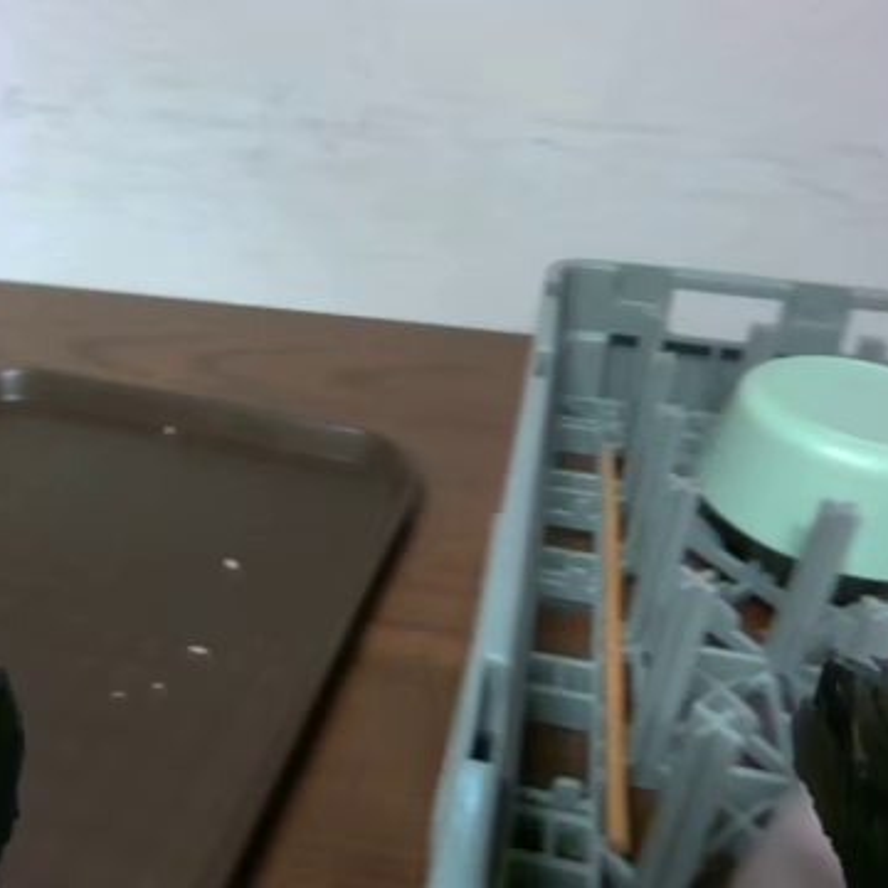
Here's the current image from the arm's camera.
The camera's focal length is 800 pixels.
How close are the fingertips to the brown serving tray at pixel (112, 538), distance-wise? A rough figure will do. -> ~32 cm.
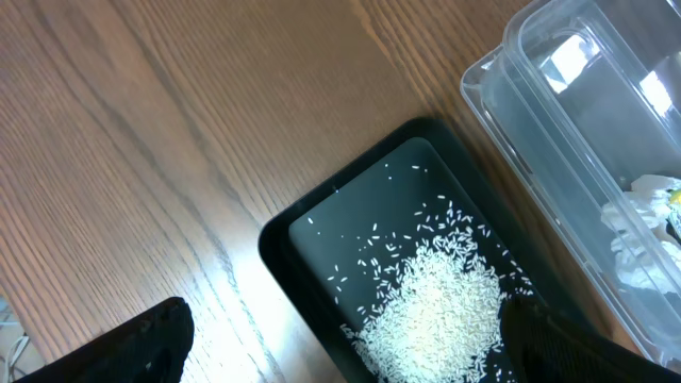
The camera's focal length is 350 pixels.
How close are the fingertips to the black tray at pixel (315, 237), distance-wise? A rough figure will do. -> ~23 cm.
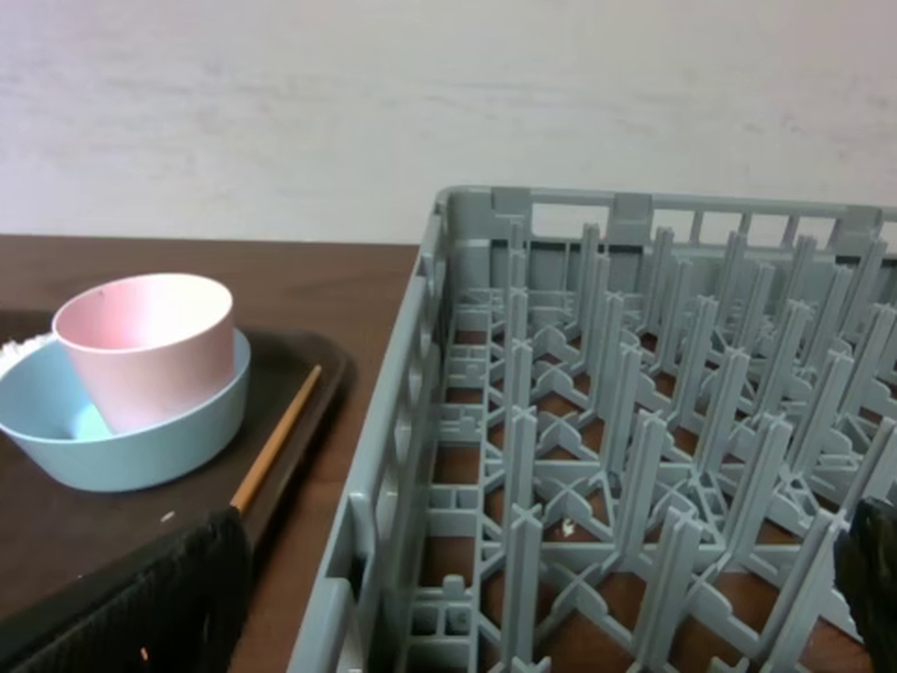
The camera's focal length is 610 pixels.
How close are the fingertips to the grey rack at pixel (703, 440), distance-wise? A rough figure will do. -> ~24 cm.
